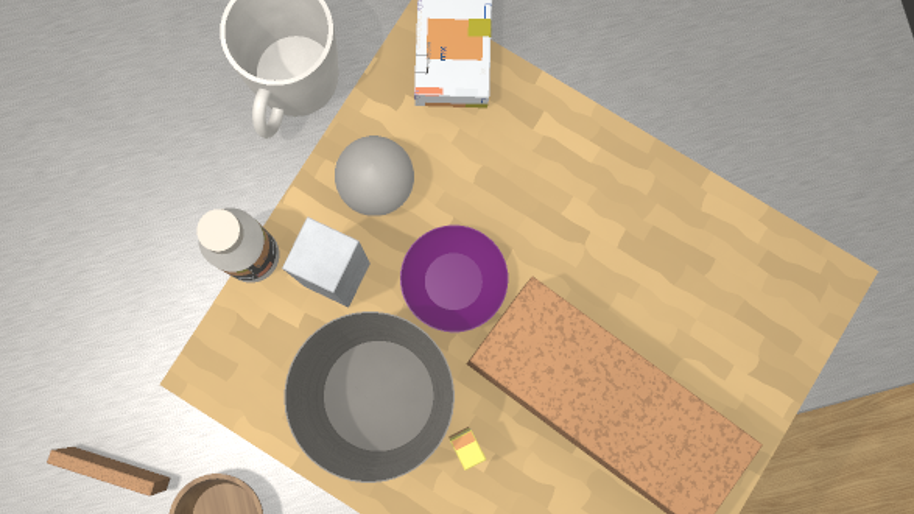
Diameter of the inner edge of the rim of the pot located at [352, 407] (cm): 12 cm
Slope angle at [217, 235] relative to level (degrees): 0°
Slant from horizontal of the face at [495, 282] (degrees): 44°
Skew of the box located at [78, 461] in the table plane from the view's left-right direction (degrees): 17°
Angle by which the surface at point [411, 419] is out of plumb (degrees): 90°
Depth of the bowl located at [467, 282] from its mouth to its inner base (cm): 2 cm
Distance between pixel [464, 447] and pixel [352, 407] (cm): 11 cm
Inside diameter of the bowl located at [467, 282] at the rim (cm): 8 cm
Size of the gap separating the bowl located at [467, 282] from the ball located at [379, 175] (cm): 3 cm
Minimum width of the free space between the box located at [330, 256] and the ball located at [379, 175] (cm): 3 cm
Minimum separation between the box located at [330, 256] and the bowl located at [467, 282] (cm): 3 cm
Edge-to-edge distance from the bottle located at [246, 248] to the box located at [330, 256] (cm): 3 cm
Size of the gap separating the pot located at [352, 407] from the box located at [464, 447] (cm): 1 cm
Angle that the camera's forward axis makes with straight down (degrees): 9°
